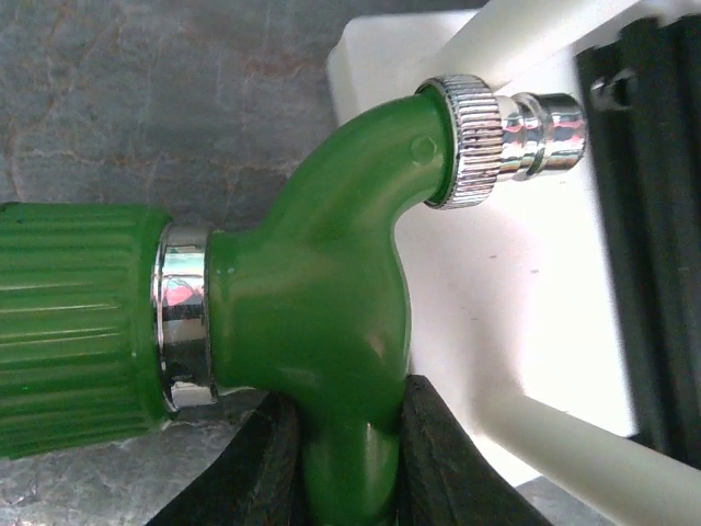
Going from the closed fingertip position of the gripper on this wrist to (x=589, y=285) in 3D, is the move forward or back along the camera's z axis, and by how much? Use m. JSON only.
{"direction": "forward", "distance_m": 0.019}

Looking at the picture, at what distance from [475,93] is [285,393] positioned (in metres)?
0.065

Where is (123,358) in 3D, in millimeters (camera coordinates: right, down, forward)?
(-34, 13, 62)

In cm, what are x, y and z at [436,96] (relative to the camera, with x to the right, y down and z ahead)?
(1.5, -3.2, 8.0)

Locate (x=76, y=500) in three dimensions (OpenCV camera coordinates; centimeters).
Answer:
(-6.1, 5.1, 9.2)

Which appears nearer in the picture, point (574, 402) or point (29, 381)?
point (29, 381)

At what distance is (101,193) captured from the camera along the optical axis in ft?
0.311

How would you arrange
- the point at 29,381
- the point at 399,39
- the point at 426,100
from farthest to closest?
the point at 399,39
the point at 426,100
the point at 29,381

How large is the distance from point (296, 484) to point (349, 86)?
0.088 m

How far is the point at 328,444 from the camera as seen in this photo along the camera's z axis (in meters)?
0.076

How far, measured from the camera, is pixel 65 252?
62 mm

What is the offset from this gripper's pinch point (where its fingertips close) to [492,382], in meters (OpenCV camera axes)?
(0.033, -0.005, 0.009)

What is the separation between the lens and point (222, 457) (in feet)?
0.212

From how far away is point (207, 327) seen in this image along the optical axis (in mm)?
68

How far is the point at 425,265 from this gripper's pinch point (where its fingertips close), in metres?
0.038

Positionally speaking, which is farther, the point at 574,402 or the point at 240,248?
the point at 574,402

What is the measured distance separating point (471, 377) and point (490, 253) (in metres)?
0.031

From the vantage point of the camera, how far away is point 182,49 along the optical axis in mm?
100

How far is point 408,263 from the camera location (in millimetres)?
100

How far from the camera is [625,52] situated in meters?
0.103

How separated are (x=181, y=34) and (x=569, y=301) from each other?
0.385ft

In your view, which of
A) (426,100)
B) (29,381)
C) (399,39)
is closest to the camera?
(29,381)

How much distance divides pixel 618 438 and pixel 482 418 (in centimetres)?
3.2

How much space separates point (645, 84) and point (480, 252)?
56mm

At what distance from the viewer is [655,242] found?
105 millimetres

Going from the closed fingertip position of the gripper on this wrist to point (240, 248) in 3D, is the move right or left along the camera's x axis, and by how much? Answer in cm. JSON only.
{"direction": "left", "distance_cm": 2.0}
